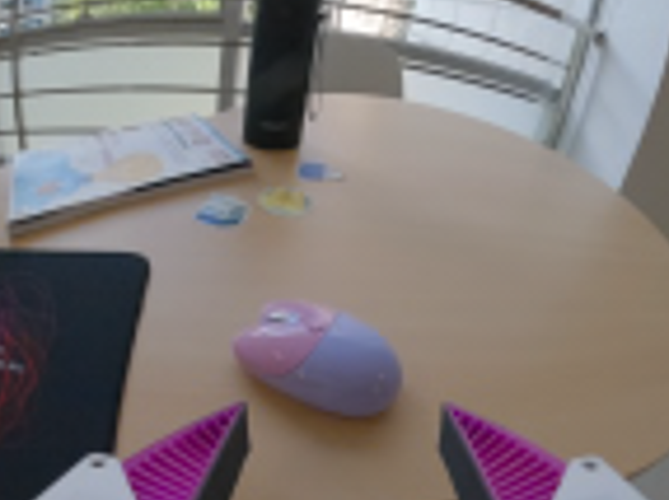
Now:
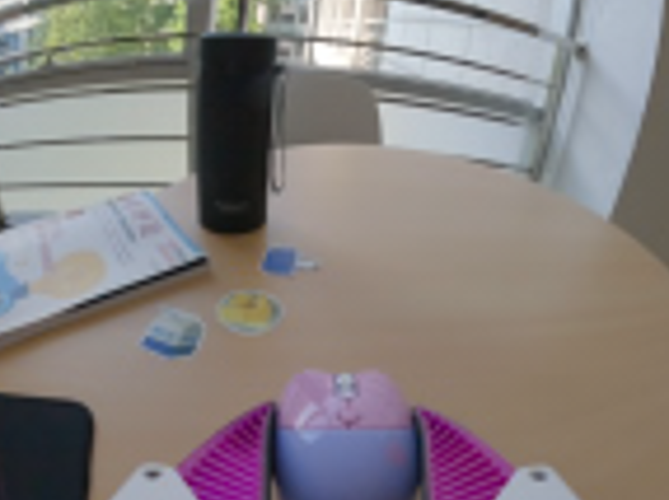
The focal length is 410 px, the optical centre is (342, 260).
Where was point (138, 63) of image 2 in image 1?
[172, 18]
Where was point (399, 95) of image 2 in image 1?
[424, 64]
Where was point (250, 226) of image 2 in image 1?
[287, 144]
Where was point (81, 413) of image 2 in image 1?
[139, 262]
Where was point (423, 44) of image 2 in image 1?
[450, 18]
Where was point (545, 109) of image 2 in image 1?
[562, 89]
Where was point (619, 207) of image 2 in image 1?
[628, 183]
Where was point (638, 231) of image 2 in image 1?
[644, 213]
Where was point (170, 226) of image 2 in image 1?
[219, 140]
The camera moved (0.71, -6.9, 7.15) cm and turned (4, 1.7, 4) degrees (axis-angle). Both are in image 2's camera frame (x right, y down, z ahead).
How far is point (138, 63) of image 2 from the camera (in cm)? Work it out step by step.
Match in image 1: (172, 18)
Lens distortion: too large to triangulate
Depth by eye ≈ 134.2 cm
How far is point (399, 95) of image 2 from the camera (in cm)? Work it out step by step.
Match in image 1: (424, 64)
Lens distortion: too large to triangulate
Depth by eye ≈ 155.7 cm
